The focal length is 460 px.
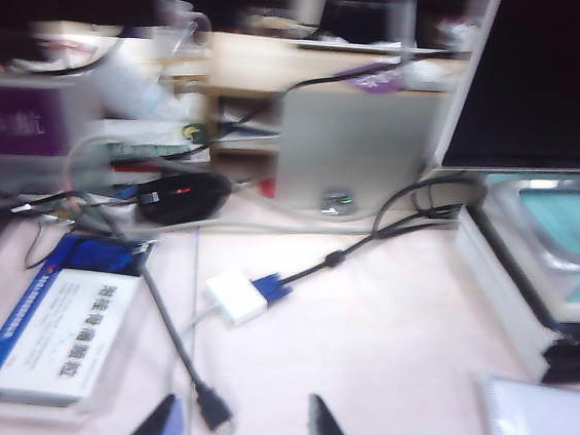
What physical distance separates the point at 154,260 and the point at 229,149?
16.1 centimetres

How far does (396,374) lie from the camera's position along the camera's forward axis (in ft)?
1.424

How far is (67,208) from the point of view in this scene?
53.4cm

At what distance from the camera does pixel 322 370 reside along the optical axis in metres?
0.429

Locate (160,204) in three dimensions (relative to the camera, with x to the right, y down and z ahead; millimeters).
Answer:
(-153, -15, 552)

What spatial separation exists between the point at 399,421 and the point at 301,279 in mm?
181

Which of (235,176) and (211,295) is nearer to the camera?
(211,295)

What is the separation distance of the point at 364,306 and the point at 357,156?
186 millimetres

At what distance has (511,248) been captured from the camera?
1.514 ft

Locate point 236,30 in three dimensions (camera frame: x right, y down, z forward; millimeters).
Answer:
(-72, -253, 634)

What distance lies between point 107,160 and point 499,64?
43.5 centimetres

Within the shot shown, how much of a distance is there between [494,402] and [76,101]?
514 millimetres

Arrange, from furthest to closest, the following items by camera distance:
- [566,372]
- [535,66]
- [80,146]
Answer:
[80,146]
[566,372]
[535,66]

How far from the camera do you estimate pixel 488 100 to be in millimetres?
372

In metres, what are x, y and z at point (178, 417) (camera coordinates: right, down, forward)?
(-0.023, 0.041, 0.095)

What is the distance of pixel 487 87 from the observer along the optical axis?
1.195ft

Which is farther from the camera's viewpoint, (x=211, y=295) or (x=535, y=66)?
(x=211, y=295)

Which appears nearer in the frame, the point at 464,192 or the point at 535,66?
the point at 535,66

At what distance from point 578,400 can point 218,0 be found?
599mm

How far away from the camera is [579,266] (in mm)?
431

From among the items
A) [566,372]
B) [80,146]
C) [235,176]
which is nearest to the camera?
[566,372]

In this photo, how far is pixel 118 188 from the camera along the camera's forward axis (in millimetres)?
558

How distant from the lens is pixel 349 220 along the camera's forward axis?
2.004 ft
